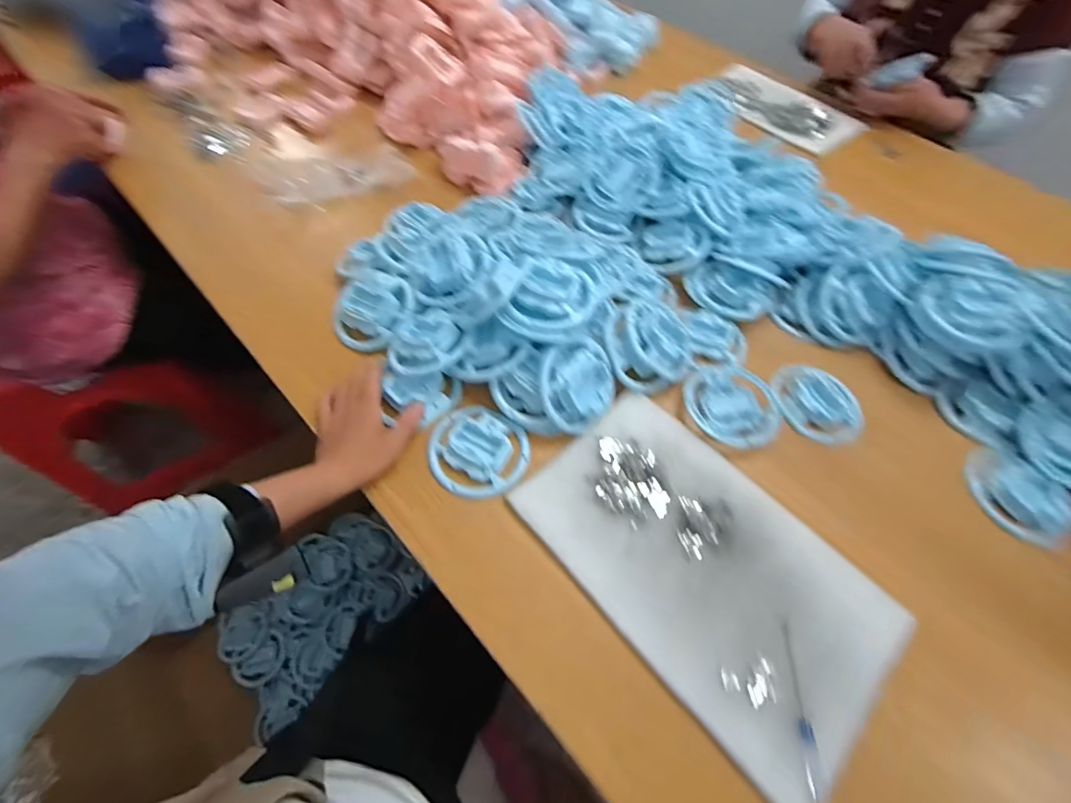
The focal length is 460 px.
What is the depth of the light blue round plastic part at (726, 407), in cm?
53.5
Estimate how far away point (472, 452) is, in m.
0.47
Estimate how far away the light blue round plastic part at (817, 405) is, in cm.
54.8
